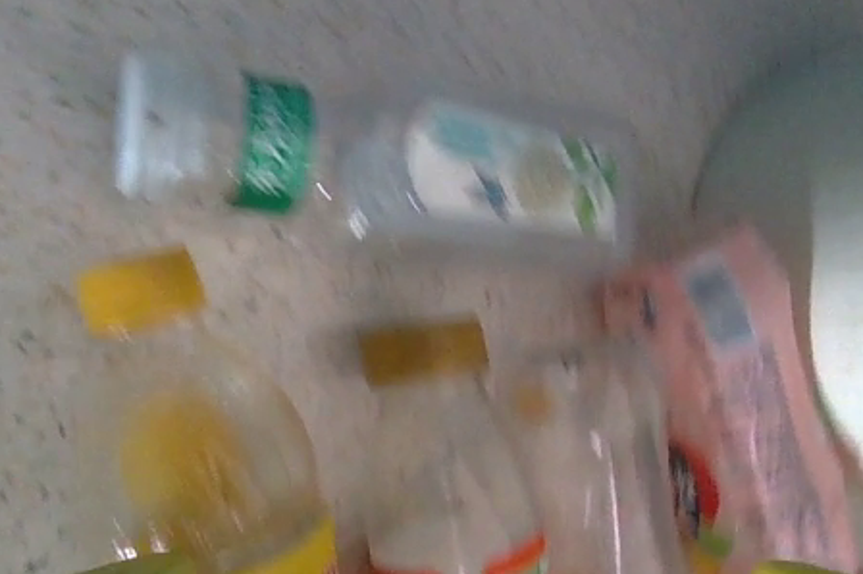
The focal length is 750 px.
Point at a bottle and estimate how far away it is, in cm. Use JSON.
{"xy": [455, 544], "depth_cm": 22.4}
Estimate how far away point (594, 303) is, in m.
0.321
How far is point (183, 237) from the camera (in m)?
0.235
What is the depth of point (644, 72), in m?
0.337
